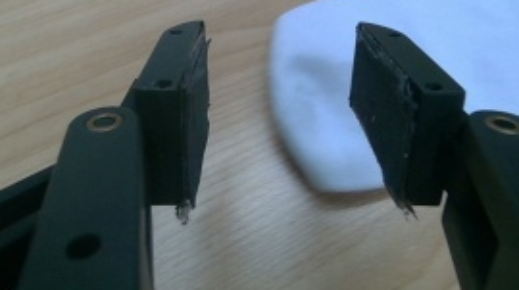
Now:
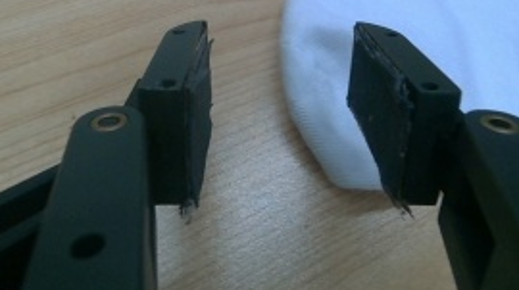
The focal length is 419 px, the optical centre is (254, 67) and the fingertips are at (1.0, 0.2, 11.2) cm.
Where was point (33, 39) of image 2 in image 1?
[60, 71]
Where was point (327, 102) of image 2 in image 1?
[308, 119]
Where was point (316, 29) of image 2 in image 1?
[298, 57]
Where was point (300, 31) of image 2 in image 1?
[285, 59]
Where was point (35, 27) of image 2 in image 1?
[61, 60]
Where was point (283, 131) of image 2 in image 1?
[272, 144]
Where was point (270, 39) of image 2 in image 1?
[260, 64]
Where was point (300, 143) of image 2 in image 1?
[286, 154]
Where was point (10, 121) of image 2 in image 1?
[46, 142]
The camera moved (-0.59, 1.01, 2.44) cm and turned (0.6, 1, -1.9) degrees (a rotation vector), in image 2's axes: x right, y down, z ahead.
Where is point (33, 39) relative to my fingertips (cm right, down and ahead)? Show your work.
Match in image 1: (60, 71)
Lens distortion: small
With the camera's turn undone = (60, 71) rotated by (-0.6, -1, 1.9) degrees = (51, 69)
Shift in y = 69 - 39 = 30 px
Pixels from centre = 69 - 67 = 2 px
Depth = (focal length × move down - pixels from centre × move ahead) / shift = (419 × 1.01 - 2 × 2.44) / 30 = (423.19 - 4.88) / 30 = 418.31 / 30 = 13.9 cm
Right of the camera = (x - centre x) × depth / focal length = (33 - 254) × 13.9 / 419 = -7.3 cm
Down from the camera = (y - centre y) × depth / focal length = (39 - 67) × 13.9 / 419 = -0.9 cm
From the fingertips = (right, down, depth) - fingertips = (-7.3, -0.9, 13.9) - (1.0, 0.2, 11.2) = (-8.3, -1.1, 2.7) cm
Between the fingers? no
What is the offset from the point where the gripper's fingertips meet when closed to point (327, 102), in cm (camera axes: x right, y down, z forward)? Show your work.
Match in image 1: (308, 119)
Lens distortion: small
With the camera's turn undone = (308, 119) rotated by (-0.6, -1, 1.9) degrees = (299, 125)
Shift in x = 299 - 327 = -28 px
Pixels from centre = 299 - 254 = 45 px
Depth = (focal length × move right - pixels from centre × move ahead) / shift = (419 × (-0.59) - 45 × 2.44) / (-28) = (-247.21 - 109.8) / (-28) = -357.01 / (-28) = 12.8 cm
Right of the camera = (x - centre x) × depth / focal length = (327 - 254) × 12.8 / 419 = 2.2 cm
Down from the camera = (y - centre y) × depth / focal length = (102 - 67) × 12.8 / 419 = 1.1 cm
From the fingertips = (right, down, depth) - fingertips = (2.2, 1.1, 12.8) - (1.0, 0.2, 11.2) = (1.2, 0.9, 1.6) cm
Between the fingers? maybe
